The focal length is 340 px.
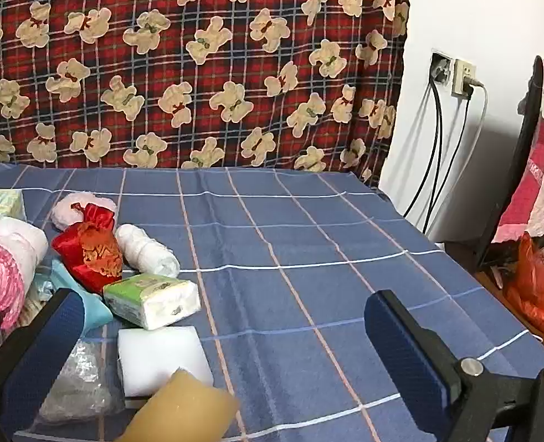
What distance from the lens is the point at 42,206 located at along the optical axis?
37.7cm

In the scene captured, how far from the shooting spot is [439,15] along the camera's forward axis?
2.012ft

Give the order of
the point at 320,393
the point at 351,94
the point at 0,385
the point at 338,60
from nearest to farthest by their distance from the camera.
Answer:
the point at 0,385
the point at 320,393
the point at 338,60
the point at 351,94

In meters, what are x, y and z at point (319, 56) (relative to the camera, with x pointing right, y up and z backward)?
(0.095, 0.298, -0.571)

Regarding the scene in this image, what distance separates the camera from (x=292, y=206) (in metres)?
0.520

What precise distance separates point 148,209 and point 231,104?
0.812 feet

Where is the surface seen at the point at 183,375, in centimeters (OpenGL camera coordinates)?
(-4.4, -8.4, -16.5)

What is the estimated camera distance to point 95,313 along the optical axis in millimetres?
233

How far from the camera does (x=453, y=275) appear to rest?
0.400 metres

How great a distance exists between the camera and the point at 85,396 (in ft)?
0.565

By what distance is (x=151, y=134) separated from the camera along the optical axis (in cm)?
54.4

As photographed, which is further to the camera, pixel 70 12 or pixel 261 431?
pixel 70 12

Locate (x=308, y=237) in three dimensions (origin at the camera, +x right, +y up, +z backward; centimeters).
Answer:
(4.7, -2.2, -43.9)

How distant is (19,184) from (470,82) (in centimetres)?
98.1

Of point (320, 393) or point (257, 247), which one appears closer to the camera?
point (320, 393)

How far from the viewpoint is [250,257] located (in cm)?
37.8

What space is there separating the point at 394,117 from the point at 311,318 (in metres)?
0.502

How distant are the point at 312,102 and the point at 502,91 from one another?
2.035 feet

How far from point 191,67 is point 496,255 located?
0.878 metres

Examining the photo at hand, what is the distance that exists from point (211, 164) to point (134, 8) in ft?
1.016

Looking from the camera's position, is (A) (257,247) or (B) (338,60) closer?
(A) (257,247)

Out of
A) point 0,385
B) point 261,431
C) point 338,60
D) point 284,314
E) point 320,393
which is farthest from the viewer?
point 338,60

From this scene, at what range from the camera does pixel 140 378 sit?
0.183 meters
